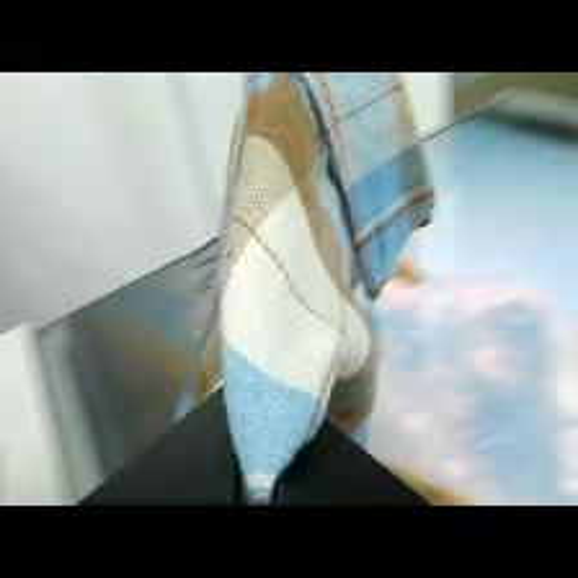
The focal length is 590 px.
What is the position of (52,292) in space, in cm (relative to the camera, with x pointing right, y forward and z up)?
(-38.3, 114.5, 5.4)

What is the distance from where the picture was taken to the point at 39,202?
1.034 m

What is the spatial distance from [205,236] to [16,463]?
1.862 ft

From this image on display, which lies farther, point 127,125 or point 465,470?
point 127,125

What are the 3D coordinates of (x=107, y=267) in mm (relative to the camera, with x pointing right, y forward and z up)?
(-280, 1152, 105)

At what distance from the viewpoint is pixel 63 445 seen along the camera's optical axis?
2.719 ft

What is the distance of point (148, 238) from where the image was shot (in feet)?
3.758

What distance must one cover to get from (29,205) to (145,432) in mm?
485

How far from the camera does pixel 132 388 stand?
2.936 feet

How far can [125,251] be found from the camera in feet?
3.759

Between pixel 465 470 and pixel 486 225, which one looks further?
pixel 486 225

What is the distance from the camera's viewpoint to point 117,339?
102.6 cm

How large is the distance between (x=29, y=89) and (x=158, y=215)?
307mm

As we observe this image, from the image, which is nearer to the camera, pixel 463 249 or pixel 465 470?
pixel 465 470

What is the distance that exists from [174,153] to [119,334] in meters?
0.338

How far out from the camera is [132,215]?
110.7 centimetres

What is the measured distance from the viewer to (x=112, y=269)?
3.799 feet

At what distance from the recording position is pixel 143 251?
3.804 ft

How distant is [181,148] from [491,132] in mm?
696

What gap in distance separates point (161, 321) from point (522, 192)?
684mm

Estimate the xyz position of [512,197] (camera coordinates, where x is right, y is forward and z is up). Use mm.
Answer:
(467, 1059, 221)
